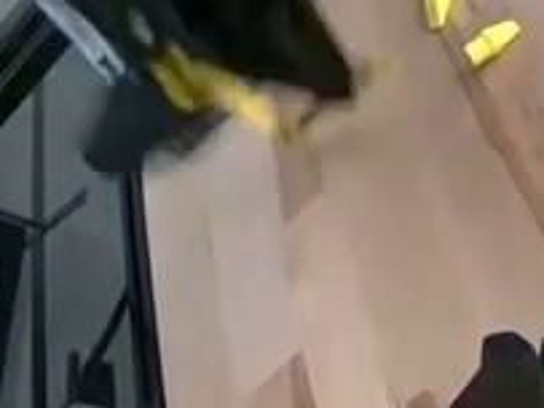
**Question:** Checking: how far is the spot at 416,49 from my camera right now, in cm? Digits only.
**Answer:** 41

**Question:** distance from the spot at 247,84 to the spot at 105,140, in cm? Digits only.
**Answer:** 5

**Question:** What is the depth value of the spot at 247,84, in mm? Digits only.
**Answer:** 336

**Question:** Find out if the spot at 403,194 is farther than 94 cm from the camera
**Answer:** no

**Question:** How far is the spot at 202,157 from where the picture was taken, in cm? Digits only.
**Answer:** 53

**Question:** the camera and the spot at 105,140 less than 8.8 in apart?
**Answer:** no

